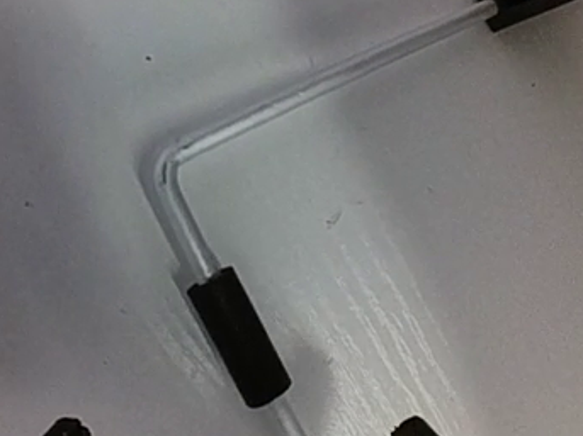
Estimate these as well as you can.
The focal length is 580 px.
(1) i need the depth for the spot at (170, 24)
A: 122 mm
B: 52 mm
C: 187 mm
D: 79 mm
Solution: A: 122 mm
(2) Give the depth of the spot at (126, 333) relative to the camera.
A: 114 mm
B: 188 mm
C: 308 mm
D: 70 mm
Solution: A: 114 mm
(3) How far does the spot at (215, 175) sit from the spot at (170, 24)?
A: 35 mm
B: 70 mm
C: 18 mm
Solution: A: 35 mm
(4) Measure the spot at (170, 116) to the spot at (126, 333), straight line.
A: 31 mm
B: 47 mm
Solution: B: 47 mm
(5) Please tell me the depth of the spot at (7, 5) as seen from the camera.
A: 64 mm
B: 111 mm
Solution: B: 111 mm
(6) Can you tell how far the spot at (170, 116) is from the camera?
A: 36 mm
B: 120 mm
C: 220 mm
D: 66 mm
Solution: B: 120 mm
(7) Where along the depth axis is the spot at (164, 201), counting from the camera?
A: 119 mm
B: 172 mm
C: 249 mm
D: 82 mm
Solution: A: 119 mm
